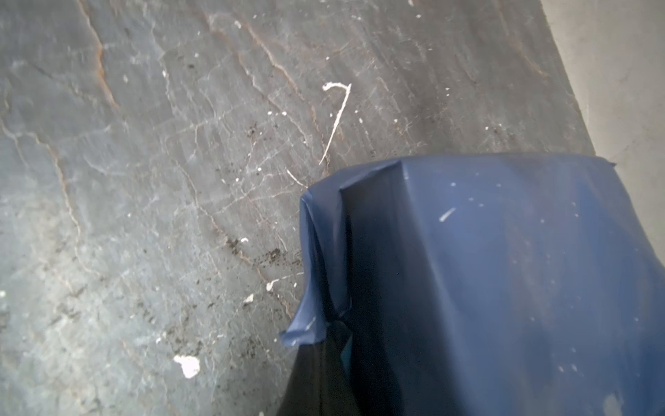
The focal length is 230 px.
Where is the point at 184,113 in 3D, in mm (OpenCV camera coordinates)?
(-76, -49, 130)

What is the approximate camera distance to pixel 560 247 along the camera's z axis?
9.1 centimetres

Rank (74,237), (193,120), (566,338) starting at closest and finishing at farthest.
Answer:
(566,338)
(74,237)
(193,120)

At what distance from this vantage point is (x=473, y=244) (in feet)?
0.249

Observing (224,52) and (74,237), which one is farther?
(224,52)

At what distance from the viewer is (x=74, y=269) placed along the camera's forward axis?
10.2 centimetres

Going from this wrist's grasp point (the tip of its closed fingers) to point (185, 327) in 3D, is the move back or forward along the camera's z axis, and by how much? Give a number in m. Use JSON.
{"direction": "forward", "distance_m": 0.018}

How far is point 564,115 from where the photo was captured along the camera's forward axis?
0.988ft

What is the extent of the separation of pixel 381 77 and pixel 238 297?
0.185 metres

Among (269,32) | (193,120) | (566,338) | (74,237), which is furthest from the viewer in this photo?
(269,32)

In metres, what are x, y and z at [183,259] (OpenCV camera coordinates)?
(-0.069, 0.024, 0.118)

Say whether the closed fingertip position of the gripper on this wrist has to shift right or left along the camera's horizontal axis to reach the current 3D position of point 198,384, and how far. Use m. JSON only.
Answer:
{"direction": "left", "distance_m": 0.059}

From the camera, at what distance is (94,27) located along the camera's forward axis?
0.398 feet

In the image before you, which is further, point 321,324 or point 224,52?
point 224,52

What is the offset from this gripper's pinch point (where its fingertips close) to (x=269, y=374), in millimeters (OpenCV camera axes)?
(-28, 31, 28)

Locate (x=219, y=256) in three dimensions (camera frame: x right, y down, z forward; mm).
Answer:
(-54, 24, 124)

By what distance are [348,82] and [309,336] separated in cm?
16.3

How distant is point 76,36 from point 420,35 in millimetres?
253

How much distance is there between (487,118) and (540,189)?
0.578 ft

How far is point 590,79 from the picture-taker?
1.092 feet

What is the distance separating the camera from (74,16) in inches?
4.68

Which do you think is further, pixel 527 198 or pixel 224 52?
pixel 224 52

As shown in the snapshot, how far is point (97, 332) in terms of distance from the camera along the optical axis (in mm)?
102

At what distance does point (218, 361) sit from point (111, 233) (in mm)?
77

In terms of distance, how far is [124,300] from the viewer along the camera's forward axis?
10.7 cm

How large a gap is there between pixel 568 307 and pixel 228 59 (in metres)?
0.197

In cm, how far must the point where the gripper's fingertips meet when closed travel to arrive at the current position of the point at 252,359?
5.0
